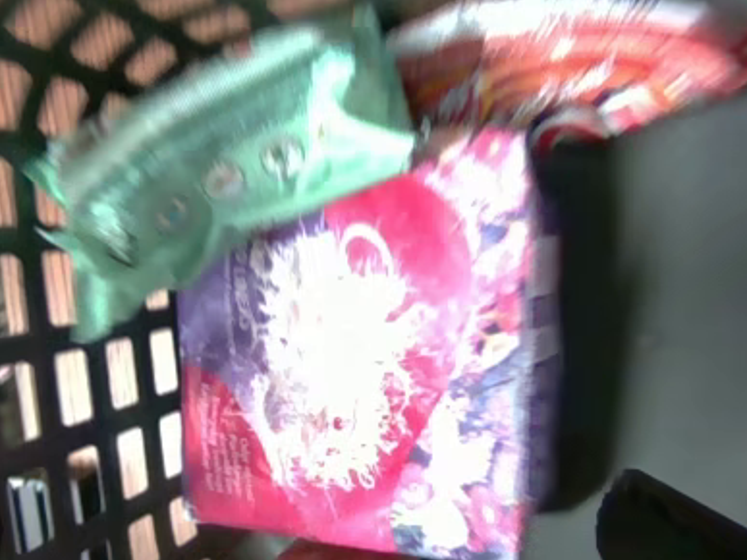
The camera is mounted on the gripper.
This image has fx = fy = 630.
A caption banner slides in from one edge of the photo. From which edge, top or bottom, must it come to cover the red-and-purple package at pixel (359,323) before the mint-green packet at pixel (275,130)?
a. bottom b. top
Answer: a
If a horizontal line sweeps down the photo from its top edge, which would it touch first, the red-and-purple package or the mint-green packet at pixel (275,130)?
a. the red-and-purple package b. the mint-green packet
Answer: b
